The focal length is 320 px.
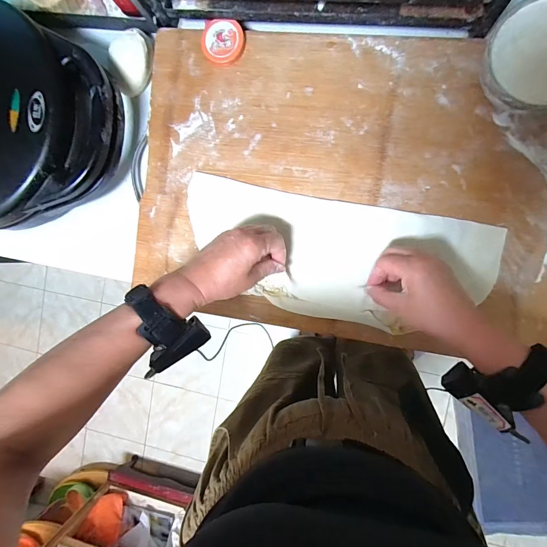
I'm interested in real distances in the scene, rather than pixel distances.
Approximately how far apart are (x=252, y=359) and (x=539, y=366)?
1170mm

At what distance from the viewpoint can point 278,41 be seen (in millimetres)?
433

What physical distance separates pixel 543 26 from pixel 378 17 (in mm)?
174

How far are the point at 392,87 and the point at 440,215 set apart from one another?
0.175 m

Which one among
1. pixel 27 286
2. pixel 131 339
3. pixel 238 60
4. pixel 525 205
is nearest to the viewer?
pixel 131 339

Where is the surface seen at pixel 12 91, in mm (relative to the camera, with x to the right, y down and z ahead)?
(-334, -234, 413)

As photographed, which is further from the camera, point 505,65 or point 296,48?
point 296,48

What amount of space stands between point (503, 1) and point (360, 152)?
0.199 meters

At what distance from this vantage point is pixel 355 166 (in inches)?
16.77

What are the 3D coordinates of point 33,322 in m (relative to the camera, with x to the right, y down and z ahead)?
(-1.075, 0.217, 1.444)

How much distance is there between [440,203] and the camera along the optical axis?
1.360ft

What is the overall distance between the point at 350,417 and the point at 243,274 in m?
0.206

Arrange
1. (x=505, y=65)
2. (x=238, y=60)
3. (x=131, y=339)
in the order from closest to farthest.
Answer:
(x=131, y=339)
(x=505, y=65)
(x=238, y=60)

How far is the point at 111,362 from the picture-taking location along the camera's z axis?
0.294 metres

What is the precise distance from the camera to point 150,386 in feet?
4.679

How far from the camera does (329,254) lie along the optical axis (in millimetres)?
440

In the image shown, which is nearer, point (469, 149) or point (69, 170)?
point (469, 149)

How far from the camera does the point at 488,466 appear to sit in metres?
1.266

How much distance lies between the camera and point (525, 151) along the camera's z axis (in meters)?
0.393

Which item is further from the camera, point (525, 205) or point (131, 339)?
point (525, 205)

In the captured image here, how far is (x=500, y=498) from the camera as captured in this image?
1247 mm

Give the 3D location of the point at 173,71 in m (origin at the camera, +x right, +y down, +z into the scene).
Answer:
(-0.142, -0.288, 0.459)

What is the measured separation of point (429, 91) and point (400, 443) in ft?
1.382
